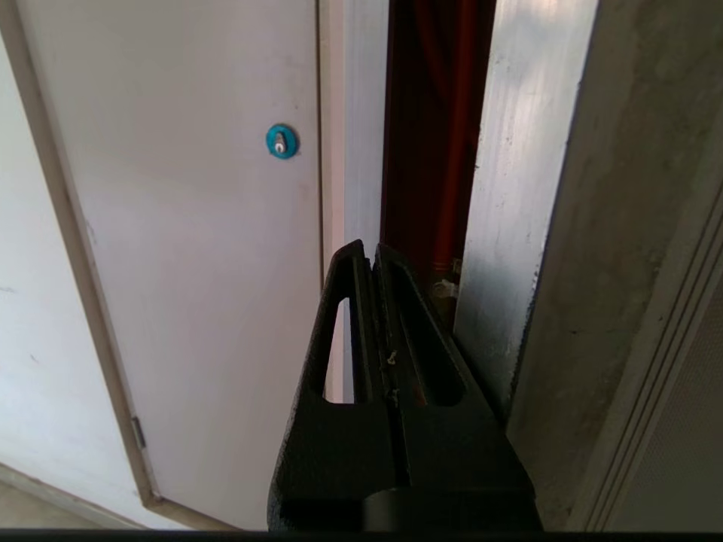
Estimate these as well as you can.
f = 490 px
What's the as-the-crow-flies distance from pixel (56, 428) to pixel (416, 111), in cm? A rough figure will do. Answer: Around 132 cm.
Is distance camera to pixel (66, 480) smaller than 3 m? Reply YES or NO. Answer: YES
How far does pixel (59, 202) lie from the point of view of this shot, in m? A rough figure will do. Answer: 0.90 m, roughly.
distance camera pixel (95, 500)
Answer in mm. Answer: Pixel (95, 500) sits about 1404 mm away.
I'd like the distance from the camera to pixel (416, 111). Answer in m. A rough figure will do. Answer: It's roughly 0.52 m from the lens.
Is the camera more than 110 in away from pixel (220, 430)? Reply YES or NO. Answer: NO
